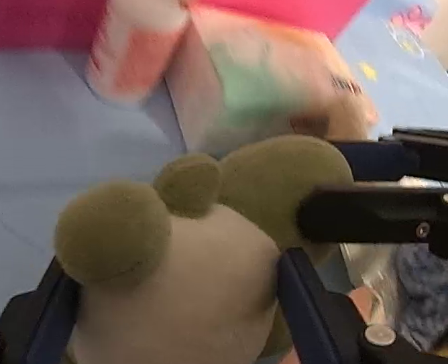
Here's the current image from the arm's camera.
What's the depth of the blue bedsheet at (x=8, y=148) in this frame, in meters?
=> around 0.191 meters
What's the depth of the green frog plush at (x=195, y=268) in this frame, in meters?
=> around 0.120 meters
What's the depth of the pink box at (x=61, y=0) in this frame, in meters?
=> around 0.207 meters
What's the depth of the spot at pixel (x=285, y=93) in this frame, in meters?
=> around 0.231 meters
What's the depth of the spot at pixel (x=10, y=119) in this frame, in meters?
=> around 0.201 meters
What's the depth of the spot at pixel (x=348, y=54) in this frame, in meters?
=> around 0.422 meters
